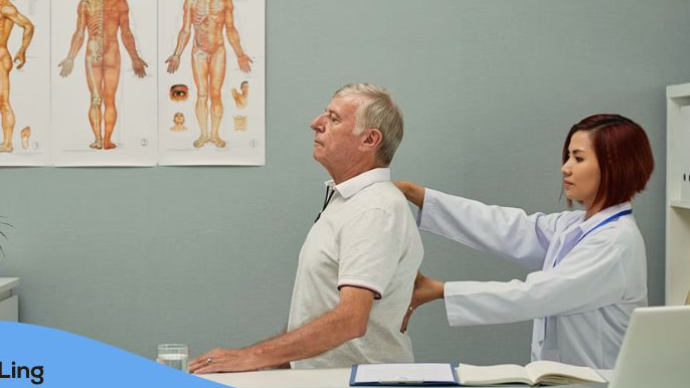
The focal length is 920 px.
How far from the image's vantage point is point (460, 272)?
325cm

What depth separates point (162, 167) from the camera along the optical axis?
10.5ft

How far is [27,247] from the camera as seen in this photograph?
3.22 meters

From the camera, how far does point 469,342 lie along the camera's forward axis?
327cm

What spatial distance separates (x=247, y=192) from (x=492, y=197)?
859 millimetres

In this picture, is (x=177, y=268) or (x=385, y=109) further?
(x=177, y=268)

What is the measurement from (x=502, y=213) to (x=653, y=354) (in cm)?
133

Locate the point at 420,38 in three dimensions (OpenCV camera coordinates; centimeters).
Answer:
(26, -54, 320)

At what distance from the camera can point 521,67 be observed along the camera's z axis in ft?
10.6

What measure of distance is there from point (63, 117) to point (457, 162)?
1381 millimetres

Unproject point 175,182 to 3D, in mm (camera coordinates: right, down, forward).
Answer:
(-590, -40, 3215)

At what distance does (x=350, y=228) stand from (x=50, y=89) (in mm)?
1471

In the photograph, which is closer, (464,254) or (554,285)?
(554,285)

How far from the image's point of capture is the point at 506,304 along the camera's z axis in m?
2.45

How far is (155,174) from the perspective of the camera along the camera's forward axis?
3.22 m

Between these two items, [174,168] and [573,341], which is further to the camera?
[174,168]

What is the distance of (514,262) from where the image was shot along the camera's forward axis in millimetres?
3212

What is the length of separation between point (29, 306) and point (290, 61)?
4.09 ft

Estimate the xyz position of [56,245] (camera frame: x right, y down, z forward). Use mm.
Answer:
(-1005, 181, 3227)

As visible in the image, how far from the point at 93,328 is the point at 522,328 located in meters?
1.52

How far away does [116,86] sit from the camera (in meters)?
3.20
